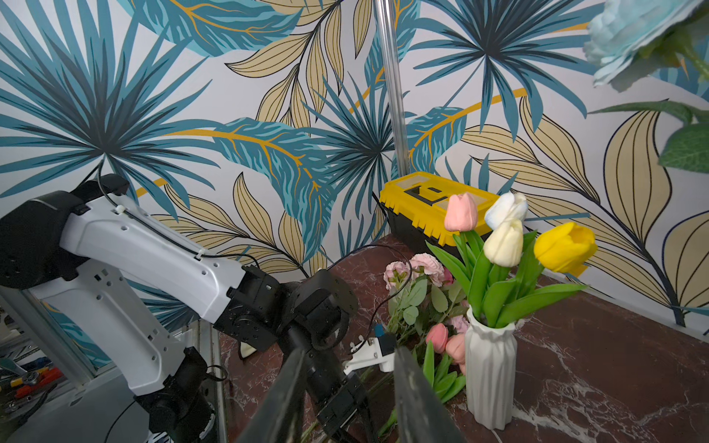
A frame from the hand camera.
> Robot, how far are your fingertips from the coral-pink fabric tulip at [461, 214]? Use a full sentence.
Right now, the coral-pink fabric tulip at [461, 214] is 225 mm from the gripper tips.
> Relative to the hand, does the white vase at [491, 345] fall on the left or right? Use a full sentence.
For alignment with the white vase, the direction of travel is right.
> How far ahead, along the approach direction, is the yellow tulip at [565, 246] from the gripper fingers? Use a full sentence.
Along the gripper's pointing direction, the yellow tulip at [565, 246] lies ahead of the fingertips by 111 mm.
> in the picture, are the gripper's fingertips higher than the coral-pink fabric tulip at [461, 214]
No.
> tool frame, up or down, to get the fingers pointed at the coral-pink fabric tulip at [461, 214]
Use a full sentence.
In the end effector's frame, pointing straight at the coral-pink fabric tulip at [461, 214] requires the gripper to move down.
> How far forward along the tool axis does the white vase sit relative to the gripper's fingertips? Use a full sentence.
To be level with the white vase, the gripper must still advance 147 mm.
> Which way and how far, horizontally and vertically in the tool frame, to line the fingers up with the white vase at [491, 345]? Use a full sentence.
To line the gripper up with the white vase at [491, 345] in its own frame, it should move 173 mm to the right and 178 mm down.
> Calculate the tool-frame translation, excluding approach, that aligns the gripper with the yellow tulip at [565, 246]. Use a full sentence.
Aligning the claw with the yellow tulip at [565, 246] in gripper coordinates takes 176 mm to the right and 22 mm down.
